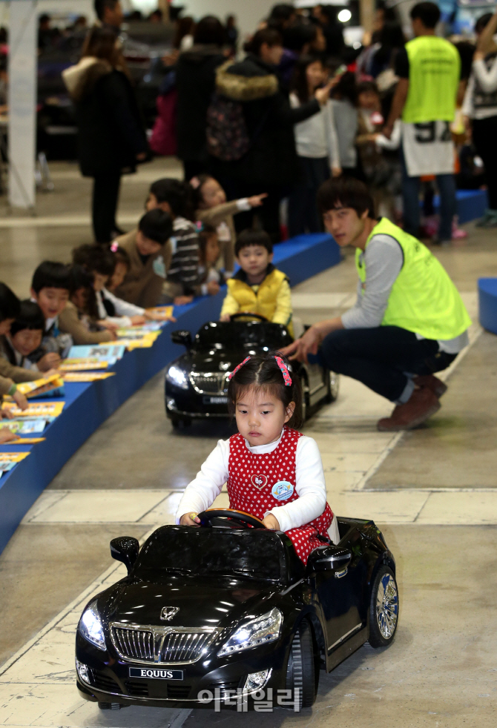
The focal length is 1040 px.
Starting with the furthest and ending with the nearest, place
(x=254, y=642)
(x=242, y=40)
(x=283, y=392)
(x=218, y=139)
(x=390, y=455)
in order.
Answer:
1. (x=242, y=40)
2. (x=218, y=139)
3. (x=390, y=455)
4. (x=283, y=392)
5. (x=254, y=642)

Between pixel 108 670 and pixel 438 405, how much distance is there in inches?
146

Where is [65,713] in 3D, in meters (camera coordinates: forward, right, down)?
(3.49, -0.61, 1.17)

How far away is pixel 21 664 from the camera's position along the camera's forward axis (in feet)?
12.6

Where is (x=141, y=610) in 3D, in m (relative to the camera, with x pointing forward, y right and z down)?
(3.27, -0.34, 0.77)

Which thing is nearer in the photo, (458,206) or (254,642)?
(254,642)

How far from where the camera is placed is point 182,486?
5.69 metres

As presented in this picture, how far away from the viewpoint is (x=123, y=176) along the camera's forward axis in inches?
751

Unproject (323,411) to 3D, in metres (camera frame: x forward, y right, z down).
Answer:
(7.02, 0.50, 0.32)

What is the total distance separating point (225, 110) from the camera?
33.0 feet

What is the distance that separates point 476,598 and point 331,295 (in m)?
6.57

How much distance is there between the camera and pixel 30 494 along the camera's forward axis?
5.53m

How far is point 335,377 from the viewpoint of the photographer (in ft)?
23.8

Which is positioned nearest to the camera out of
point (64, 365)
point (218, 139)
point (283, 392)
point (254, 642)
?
point (254, 642)

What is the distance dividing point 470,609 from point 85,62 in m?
7.65

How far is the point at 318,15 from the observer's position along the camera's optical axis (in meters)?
17.7

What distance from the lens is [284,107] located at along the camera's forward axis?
1031 centimetres

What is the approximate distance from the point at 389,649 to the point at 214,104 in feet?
23.9

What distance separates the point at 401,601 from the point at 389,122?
26.2 feet

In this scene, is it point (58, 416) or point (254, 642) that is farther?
point (58, 416)

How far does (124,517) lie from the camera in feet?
17.3

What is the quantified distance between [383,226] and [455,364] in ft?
6.49

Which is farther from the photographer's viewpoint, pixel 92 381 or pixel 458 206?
pixel 458 206
